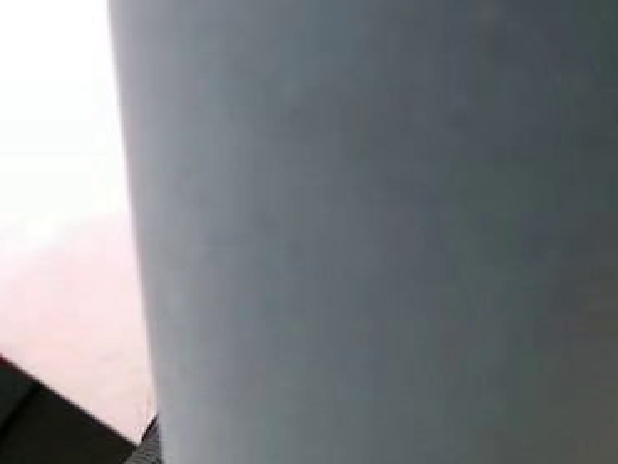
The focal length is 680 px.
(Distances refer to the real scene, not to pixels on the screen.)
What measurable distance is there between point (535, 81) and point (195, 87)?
0.02m

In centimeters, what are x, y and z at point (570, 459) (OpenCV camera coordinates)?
(1.7, 1.5, 4.3)

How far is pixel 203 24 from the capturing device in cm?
3.9

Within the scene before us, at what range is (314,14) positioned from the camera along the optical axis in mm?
36

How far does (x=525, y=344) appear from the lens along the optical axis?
3.9cm

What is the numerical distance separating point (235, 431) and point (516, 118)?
0.092 ft

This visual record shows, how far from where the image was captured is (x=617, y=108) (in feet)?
0.12

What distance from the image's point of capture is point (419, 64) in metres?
0.04

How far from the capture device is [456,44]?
0.04m

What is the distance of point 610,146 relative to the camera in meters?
0.04

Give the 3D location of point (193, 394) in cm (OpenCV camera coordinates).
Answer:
(-0.8, 1.2, 4.9)

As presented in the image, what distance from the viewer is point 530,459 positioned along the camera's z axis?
0.04 metres

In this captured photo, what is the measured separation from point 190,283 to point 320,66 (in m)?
0.02

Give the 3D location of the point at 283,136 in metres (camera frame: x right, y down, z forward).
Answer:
(-0.001, -0.005, 0.038)

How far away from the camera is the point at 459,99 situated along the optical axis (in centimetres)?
3.5
